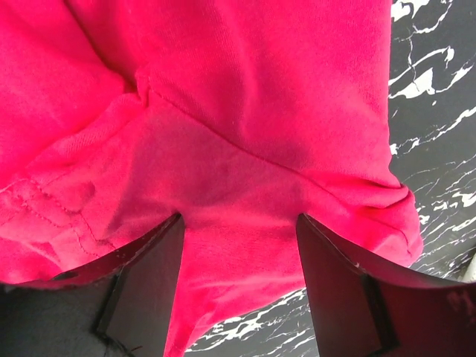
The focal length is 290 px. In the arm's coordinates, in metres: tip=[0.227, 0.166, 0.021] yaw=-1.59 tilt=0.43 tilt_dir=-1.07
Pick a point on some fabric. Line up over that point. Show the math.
Fabric: at (233, 115)
Spot straight below the gripper: (237, 219)
Error right in the picture ≈ 0.000 m
Error up in the picture ≈ 0.056 m
Picture right, in the arm's axes = (cos(yaw), sin(yaw)) = (cos(-1.59), sin(-1.59)) = (-0.019, -1.000)
Picture up, in the arm's axes = (-sin(yaw), cos(yaw)) = (1.000, -0.019)
Move = error right * picture right + error up * picture up = 0.000 * (-0.019, -1.000) + 0.056 * (1.000, -0.019) = (0.056, -0.001) m
Target = tip + move = (0.227, 0.166) + (0.056, -0.001) = (0.283, 0.165) m
Length of the move = sqrt(0.056^2 + (-0.001)^2) = 0.056 m
Already lined up (within 0.02 m)? 0.056 >= 0.02, so no
